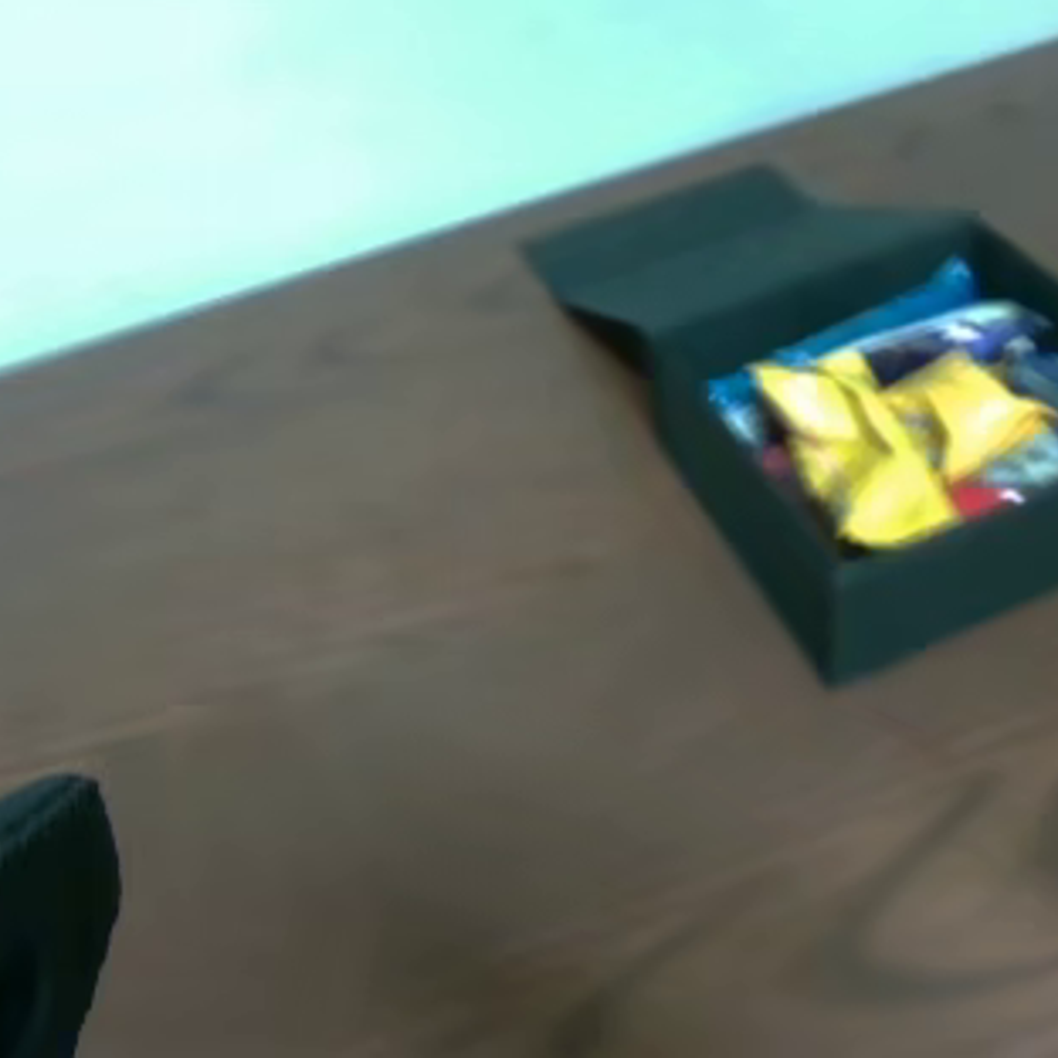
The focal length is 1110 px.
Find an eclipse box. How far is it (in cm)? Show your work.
Location: (839, 259)
Edges: (700, 497), (1035, 261)
Apparent size = sqrt((1035 - 700)^2 + (497 - 261)^2) = 410 px
Actual size ≈ 21.3 cm
Depth = focal length * actual size / apparent size = 1110 * 21.3 / 410 = 57.7 cm
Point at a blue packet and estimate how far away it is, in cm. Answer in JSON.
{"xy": [951, 289], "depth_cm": 58.8}
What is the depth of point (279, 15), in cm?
68.5
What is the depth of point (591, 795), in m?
0.461
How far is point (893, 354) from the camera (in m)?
0.541
